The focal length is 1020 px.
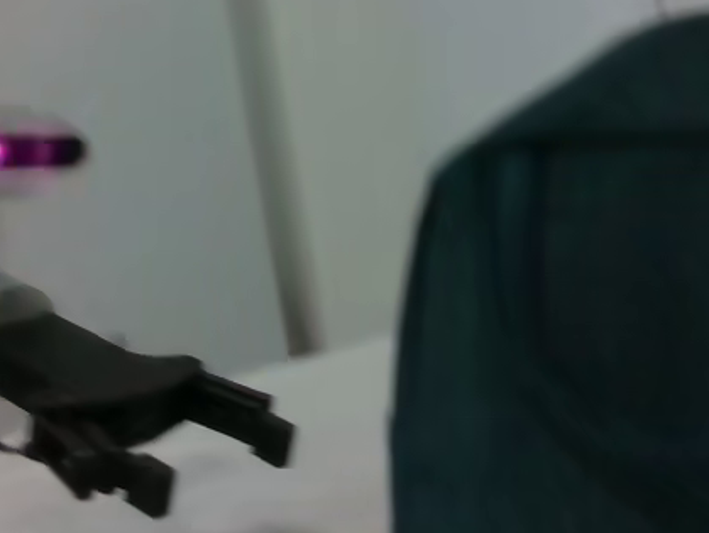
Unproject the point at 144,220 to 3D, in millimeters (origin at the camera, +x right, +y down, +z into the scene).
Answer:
(-272, -59, 1318)

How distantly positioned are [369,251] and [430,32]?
0.289m

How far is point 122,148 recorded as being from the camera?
128.6cm

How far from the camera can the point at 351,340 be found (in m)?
1.247

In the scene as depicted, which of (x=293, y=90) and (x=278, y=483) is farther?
(x=293, y=90)

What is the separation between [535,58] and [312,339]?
606mm

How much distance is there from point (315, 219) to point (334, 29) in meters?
0.249

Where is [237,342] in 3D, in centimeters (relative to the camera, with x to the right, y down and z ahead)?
(-15.6, 10.2, 136.5)

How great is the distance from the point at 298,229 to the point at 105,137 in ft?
0.882

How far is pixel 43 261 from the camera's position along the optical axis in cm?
132.3

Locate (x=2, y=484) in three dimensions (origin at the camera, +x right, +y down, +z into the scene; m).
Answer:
(-0.229, 0.142, 0.672)

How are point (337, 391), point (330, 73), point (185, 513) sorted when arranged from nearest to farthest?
point (185, 513) → point (337, 391) → point (330, 73)

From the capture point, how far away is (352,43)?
3.491ft

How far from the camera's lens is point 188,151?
1.299 m

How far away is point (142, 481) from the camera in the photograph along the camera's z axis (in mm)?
446

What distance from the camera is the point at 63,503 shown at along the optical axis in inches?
24.43

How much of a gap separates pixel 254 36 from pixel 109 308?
403 millimetres

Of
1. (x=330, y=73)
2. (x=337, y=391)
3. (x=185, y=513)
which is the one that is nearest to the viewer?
(x=185, y=513)

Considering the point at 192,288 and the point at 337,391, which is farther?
the point at 192,288

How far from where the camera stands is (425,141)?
997 millimetres

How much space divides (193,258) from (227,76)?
0.790ft

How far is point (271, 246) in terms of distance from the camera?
53.26 inches

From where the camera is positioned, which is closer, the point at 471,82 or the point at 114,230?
the point at 471,82
